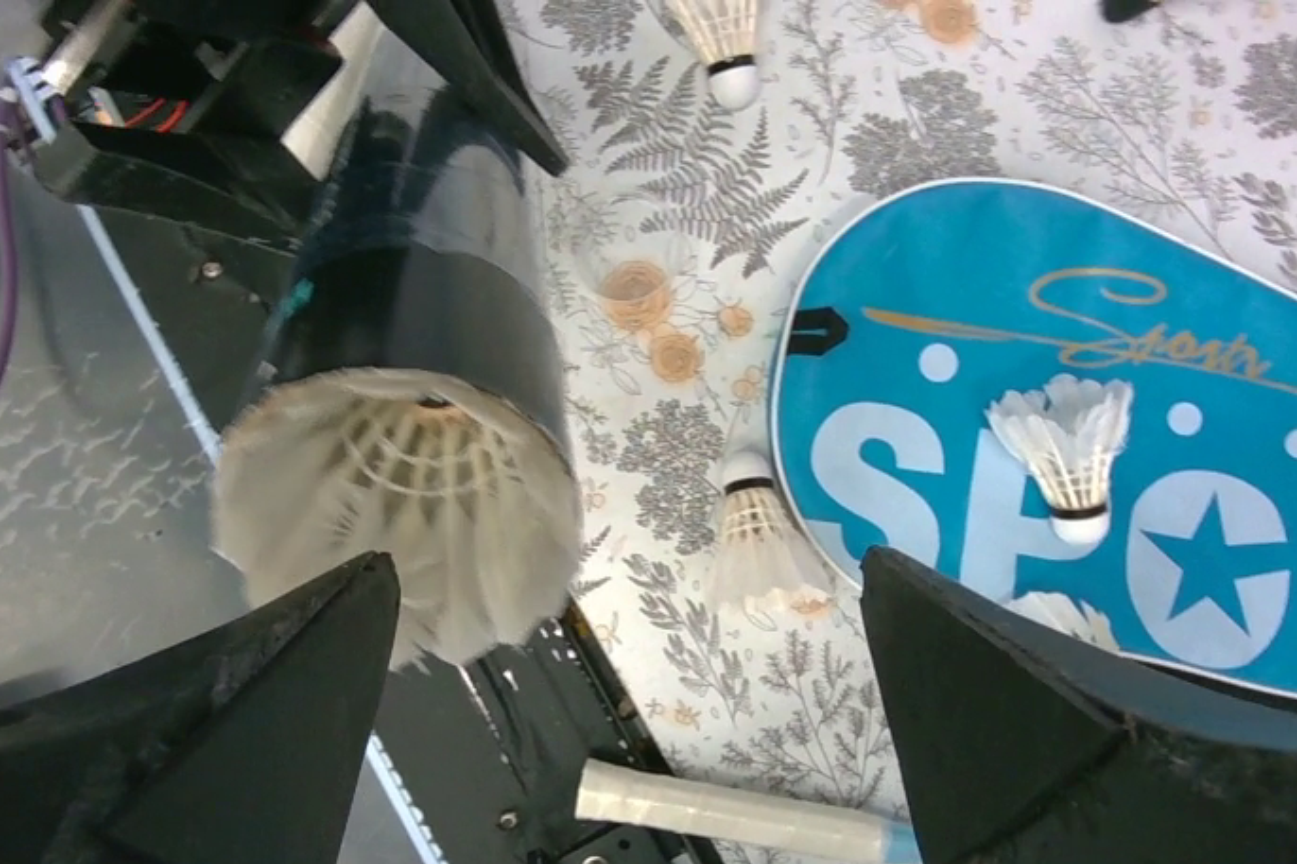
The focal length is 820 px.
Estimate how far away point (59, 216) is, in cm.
47.1
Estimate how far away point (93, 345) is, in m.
0.466
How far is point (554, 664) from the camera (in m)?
0.451
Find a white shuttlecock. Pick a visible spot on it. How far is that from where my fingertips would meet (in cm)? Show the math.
Where the fingertips would meet: pixel (627, 564), depth: about 14.9 cm
White shuttlecock: pixel (380, 462), depth: about 15.4 cm
Forward = object depth - fingertip depth = 15.4 - 14.9 = 0.5 cm
Right of the fingertips: about -4.6 cm
Down from the fingertips: about -1.8 cm
Straight-line distance = sqrt(forward^2 + right^2 + down^2) = sqrt(0.5^2 + (-4.6)^2 + (-1.8)^2) = 5.0 cm
